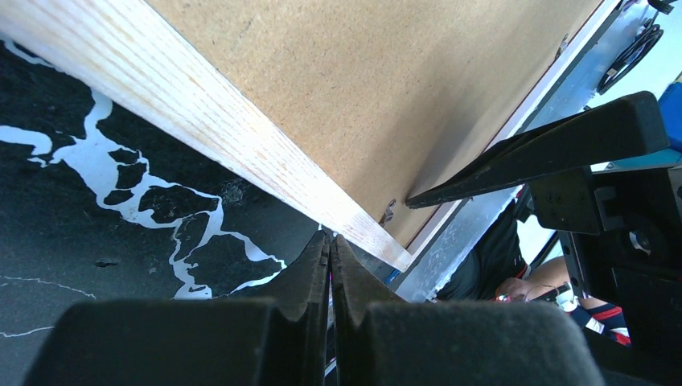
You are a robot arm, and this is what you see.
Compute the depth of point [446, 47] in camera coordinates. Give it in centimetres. Its depth is about 14.4 cm.
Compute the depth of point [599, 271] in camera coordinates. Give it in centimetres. Its depth is about 19.8 cm.
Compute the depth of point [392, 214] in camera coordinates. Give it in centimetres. Its depth is about 21.0 cm.
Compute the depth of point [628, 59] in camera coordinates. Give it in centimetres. Its depth is about 72.6 cm.
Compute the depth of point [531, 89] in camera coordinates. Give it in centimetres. Its depth is about 28.5 cm.
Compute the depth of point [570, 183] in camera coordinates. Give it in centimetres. Its depth is about 18.2 cm.
